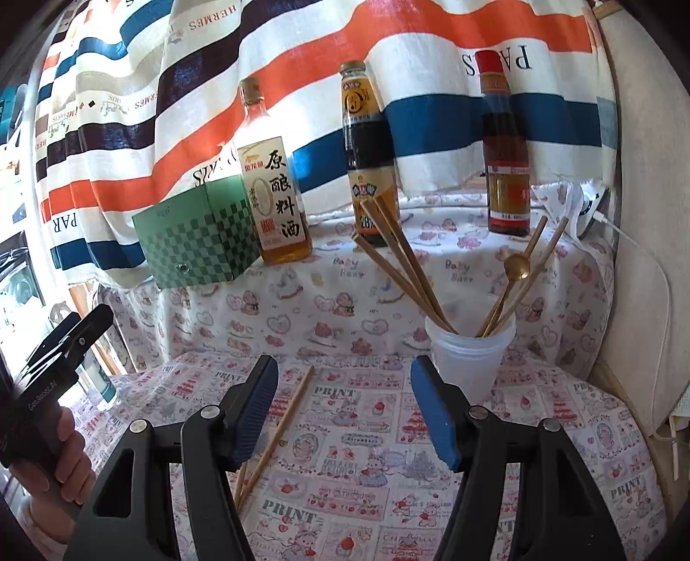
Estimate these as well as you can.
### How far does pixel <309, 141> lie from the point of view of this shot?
31.6 cm

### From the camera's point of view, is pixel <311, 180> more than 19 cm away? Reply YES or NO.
YES

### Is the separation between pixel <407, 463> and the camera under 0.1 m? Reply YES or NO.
NO

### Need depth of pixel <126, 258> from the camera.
40.6 cm

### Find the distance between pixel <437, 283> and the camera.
30.1 cm

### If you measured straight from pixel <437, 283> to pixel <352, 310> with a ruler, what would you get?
11.3 cm

